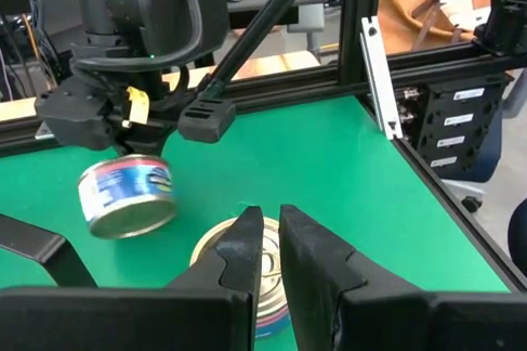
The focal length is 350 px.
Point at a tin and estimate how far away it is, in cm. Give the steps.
Pixel: (126, 195)
Edge pixels: (81, 208), (173, 185)
Size in pixels = sqrt((173 - 81)**2 + (208 - 185)**2) = 95 px
Physical size ~ 7.7 cm
Depth = focal length * physical size / size in pixels = 350 * 7.7 / 95 = 28.4 cm
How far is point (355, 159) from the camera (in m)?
0.387
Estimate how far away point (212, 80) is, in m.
0.449
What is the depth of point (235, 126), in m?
0.463
